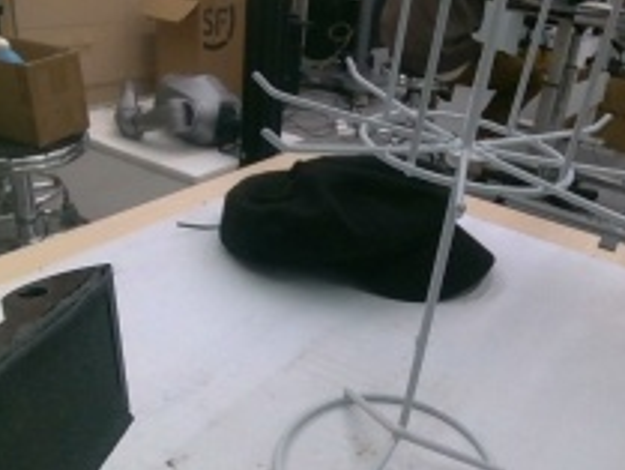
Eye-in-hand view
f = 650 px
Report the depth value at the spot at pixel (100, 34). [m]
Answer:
3.032 metres
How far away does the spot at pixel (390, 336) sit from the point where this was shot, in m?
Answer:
0.525 metres
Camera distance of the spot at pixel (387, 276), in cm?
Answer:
58.5 centimetres
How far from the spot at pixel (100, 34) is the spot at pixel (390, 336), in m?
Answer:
2.878 metres
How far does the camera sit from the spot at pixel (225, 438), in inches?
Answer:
15.8 inches
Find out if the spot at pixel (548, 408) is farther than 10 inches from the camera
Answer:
yes
